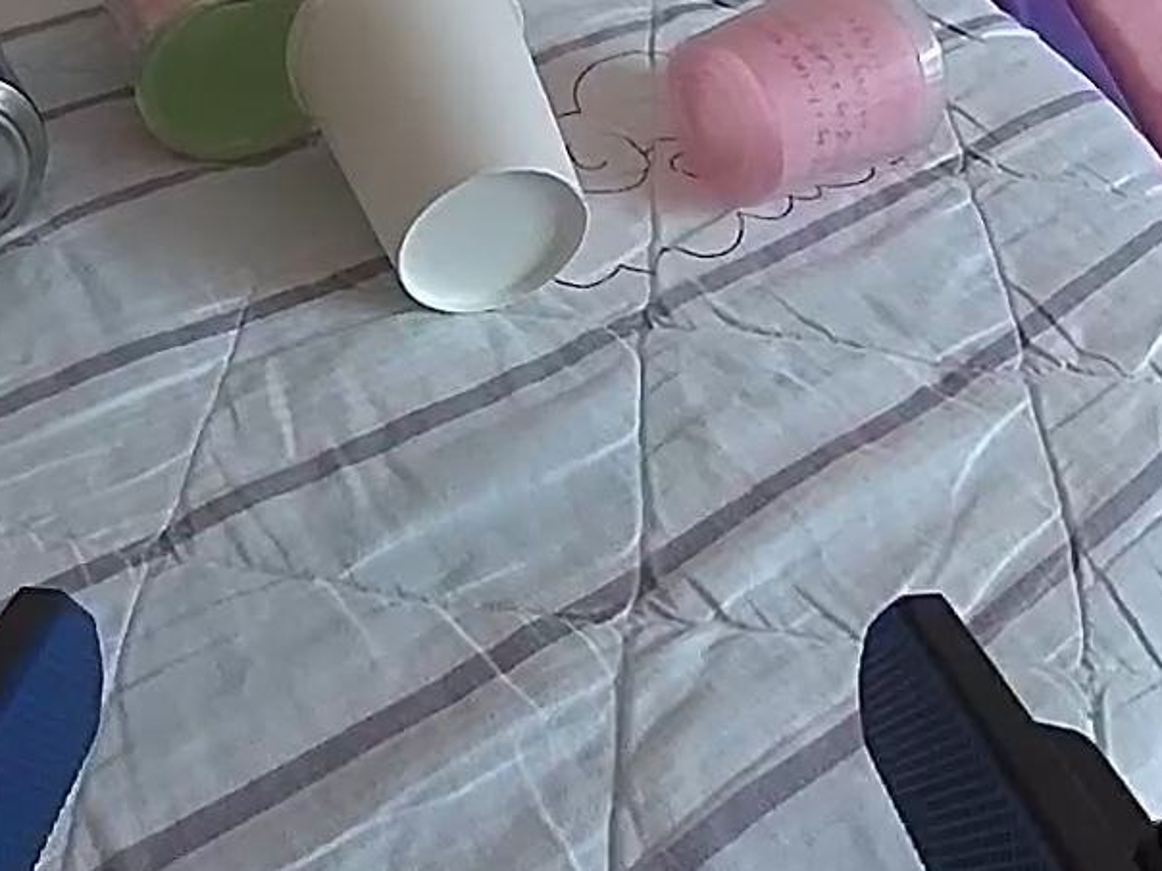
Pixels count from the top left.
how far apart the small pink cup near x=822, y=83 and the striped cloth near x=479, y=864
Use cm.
about 23.2cm
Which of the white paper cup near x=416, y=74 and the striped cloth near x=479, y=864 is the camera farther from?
the white paper cup
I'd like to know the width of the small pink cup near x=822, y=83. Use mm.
about 55mm
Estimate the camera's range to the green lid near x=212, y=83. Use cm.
about 35.5cm
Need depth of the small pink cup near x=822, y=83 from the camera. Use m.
about 0.329m
